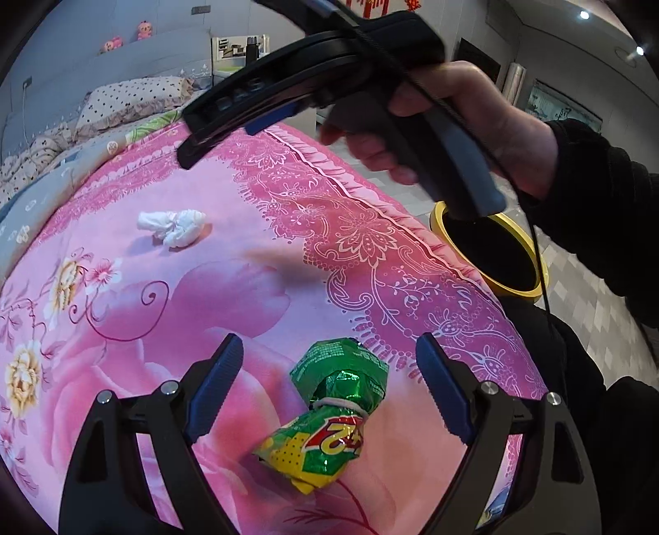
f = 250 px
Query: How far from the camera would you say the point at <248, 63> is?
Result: The point at <248, 63> appears at a camera distance of 51.7 inches.
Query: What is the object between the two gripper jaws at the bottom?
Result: It is a crumpled green and yellow wrapper.
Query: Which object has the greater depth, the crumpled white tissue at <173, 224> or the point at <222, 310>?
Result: As for the crumpled white tissue at <173, 224> and the point at <222, 310>, the farther away is the crumpled white tissue at <173, 224>.
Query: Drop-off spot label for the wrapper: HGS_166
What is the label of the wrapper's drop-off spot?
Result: The wrapper's drop-off spot is labelled HGS_166.
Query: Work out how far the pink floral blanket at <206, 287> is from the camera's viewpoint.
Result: From the lens, the pink floral blanket at <206, 287> is about 8.3 inches away.
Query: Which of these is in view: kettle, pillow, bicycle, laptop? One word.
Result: Pillow
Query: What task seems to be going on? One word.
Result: Tidying
